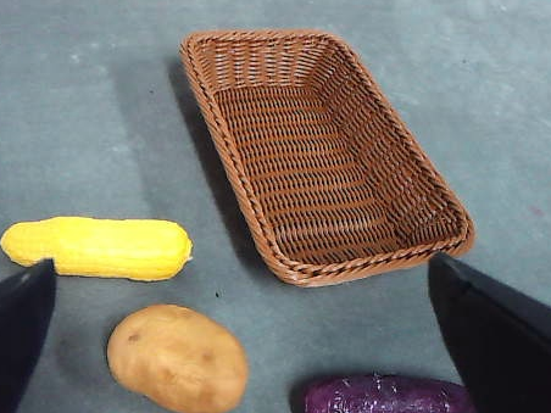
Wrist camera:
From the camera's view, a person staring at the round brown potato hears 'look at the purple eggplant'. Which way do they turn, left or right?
Right.
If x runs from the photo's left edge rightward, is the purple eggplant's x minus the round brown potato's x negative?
No.
